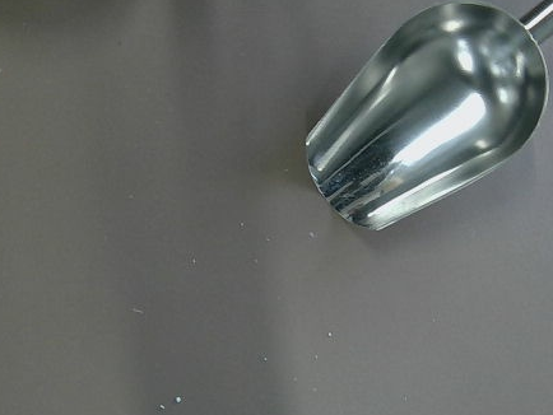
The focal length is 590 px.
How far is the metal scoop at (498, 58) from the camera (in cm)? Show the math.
Real size ≈ 8.0 cm
Endpoints: (443, 4), (545, 105)
Size in pixels = √((545 − 443)² + (105 − 4)²) = 144 px
Depth = focal length × real size ÷ size in pixels = 590 × 8.0 ÷ 144 = 32.8 cm
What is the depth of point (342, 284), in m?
0.366
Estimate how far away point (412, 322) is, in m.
0.365
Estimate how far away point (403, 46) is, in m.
0.336
